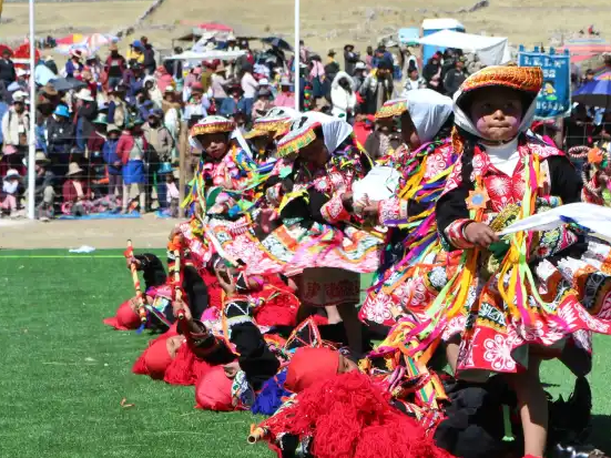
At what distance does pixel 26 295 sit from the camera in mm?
12983

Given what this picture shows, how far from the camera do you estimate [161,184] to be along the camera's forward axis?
23337mm

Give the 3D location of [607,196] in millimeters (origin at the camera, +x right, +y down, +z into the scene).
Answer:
(2637, -281, 11443)

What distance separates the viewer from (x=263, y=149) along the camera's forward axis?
9526mm

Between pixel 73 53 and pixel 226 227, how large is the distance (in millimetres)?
26687

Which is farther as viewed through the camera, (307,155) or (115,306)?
(115,306)

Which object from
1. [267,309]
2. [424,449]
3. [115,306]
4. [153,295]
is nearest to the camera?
[424,449]

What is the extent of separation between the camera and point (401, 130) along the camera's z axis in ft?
25.0

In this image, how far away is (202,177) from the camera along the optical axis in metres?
9.69

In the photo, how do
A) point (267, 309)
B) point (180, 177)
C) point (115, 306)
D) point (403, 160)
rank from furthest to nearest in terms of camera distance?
1. point (180, 177)
2. point (115, 306)
3. point (267, 309)
4. point (403, 160)

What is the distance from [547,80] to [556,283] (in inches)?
757

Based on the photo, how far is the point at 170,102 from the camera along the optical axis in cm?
2639

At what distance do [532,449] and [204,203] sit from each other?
15.7ft

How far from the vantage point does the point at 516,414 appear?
5.64 metres

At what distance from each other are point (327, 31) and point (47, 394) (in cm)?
5110

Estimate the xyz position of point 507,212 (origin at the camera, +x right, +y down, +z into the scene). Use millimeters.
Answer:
(835, -69, 5439)

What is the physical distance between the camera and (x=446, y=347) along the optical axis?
583 cm

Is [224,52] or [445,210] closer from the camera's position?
[445,210]

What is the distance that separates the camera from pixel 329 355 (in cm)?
639

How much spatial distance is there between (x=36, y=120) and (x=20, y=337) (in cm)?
1499

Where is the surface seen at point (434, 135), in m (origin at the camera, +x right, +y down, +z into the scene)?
(0.63, -0.46, 6.49)

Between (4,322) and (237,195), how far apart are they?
9.21 feet
